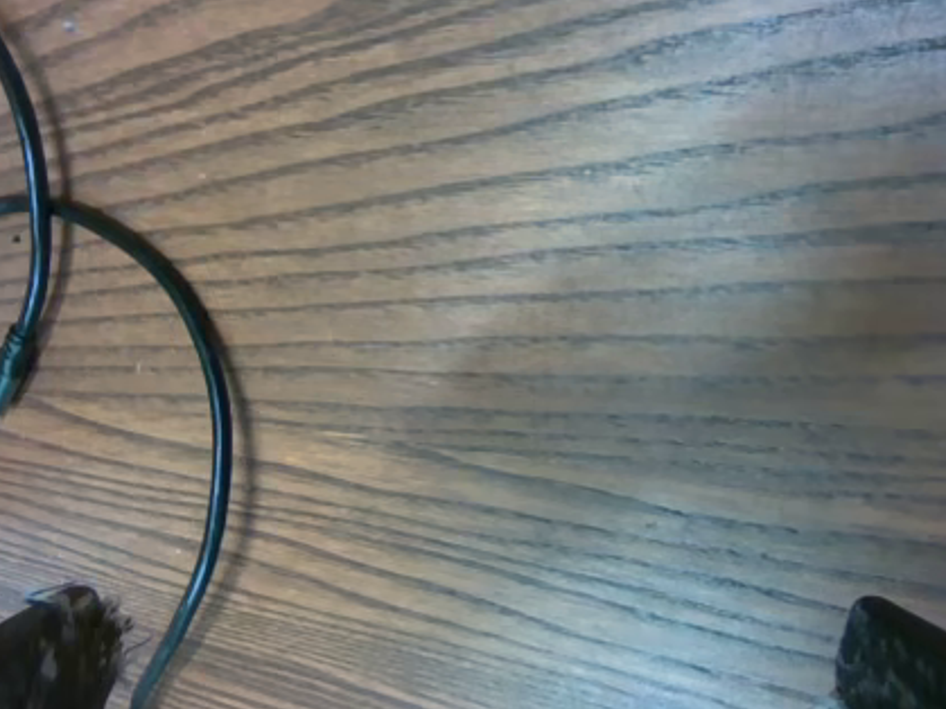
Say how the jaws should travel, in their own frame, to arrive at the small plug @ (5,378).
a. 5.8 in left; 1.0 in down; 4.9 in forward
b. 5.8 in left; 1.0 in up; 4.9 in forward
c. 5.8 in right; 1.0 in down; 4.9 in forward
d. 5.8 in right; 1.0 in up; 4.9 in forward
a. 5.8 in left; 1.0 in down; 4.9 in forward
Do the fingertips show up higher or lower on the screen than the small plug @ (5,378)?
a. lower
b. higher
a. lower
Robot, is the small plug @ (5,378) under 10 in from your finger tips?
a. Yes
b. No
a. Yes
